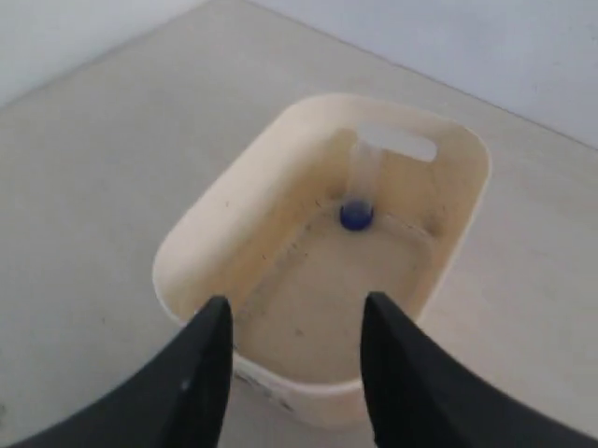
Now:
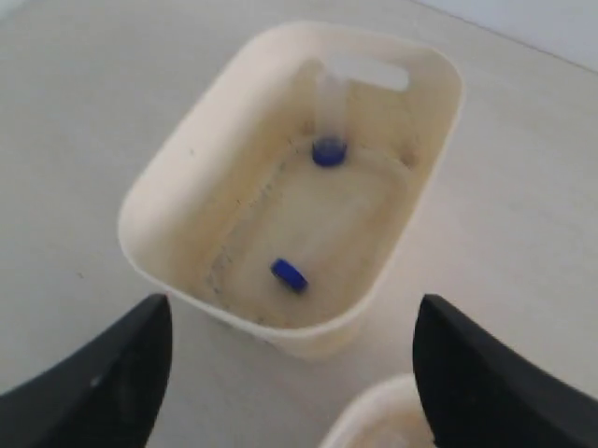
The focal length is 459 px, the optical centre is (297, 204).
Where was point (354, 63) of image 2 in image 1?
[386, 134]
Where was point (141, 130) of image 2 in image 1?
[177, 183]
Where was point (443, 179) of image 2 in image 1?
[467, 252]
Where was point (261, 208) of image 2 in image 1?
[285, 266]
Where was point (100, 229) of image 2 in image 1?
[127, 274]
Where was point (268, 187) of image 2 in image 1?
[294, 245]
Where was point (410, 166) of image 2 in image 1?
[436, 236]
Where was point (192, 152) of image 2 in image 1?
[227, 205]
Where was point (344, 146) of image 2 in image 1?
[371, 211]
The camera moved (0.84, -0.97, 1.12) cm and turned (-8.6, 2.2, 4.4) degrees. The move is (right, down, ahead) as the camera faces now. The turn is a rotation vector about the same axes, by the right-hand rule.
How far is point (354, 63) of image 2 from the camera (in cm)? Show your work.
Same point in image 1: (386, 134)
Lens distortion: small
Corrected for the turn = (386, 134) rotated by (8.6, -2.2, -4.4) degrees = (362, 56)
Parallax in x = 362 − 354 = 8 px, too small to triangulate
Estimated depth ≈ 37.4 cm
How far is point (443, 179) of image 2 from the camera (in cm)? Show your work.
Same point in image 1: (467, 252)
Lens distortion: small
Corrected for the turn = (467, 252) rotated by (8.6, -2.2, -4.4) degrees = (447, 170)
Parallax in y = 170 − 179 = -9 px, too small to triangulate
Estimated depth ≈ 44.5 cm
